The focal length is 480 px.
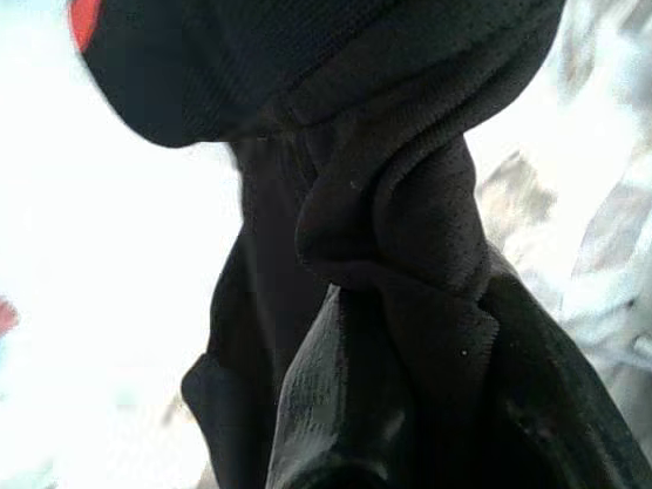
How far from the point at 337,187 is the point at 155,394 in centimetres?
97.2

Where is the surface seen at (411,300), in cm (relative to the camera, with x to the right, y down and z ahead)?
(1.1, 0.7, 6.1)

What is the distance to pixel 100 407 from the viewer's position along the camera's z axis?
0.90 meters

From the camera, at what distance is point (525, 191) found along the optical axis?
1.10 m

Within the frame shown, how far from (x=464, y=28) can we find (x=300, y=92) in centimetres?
2.2

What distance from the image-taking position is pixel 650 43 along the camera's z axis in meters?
1.08

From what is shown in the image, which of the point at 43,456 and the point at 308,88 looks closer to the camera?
the point at 308,88

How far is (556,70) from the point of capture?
99.8 cm

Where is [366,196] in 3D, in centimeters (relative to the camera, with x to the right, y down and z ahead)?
(0.6, -0.7, 6.5)

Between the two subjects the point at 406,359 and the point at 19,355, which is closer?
the point at 406,359

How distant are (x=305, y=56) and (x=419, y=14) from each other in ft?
0.05

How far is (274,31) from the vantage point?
6.0 cm

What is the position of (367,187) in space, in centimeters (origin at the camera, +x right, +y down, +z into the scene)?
(0.6, -0.8, 6.4)

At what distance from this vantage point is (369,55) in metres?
0.06

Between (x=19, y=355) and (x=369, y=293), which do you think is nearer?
(x=369, y=293)

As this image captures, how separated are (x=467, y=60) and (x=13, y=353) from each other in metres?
0.94

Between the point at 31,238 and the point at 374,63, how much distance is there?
82.8 centimetres

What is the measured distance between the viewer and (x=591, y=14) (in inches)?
38.56

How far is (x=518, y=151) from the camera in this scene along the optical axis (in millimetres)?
1040

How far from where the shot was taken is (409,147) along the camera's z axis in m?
0.06
